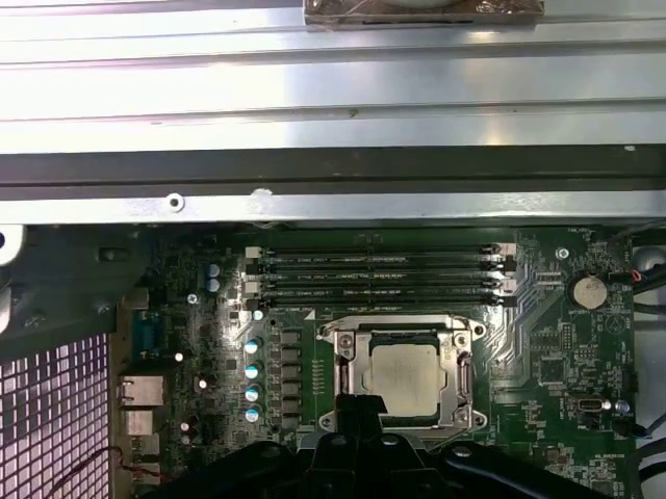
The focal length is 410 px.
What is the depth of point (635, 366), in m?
0.253
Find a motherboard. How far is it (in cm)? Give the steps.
Pixel: (491, 335)
Edges: (133, 345), (632, 363)
Apparent size = √((632 - 133)² + (363 - 345)²) = 499 px
Real size ≈ 30.8 cm
Depth = focal length · real size / apparent size = 410 · 30.8 / 499 = 25.3 cm
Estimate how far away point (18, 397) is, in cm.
16.1
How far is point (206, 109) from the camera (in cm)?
28.2
